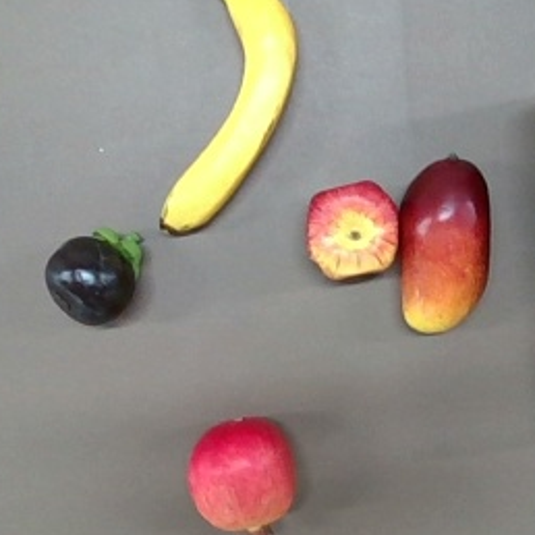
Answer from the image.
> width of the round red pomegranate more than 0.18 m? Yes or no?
no
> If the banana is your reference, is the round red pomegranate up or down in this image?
down
